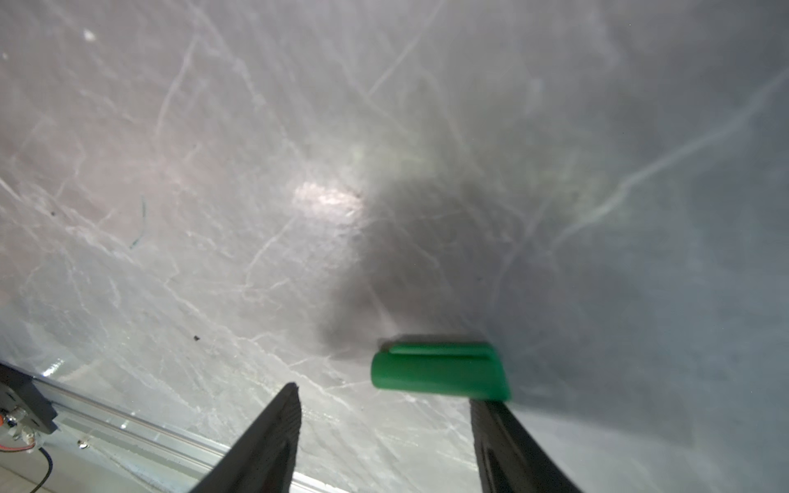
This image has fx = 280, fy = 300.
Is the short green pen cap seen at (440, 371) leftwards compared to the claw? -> Nope.
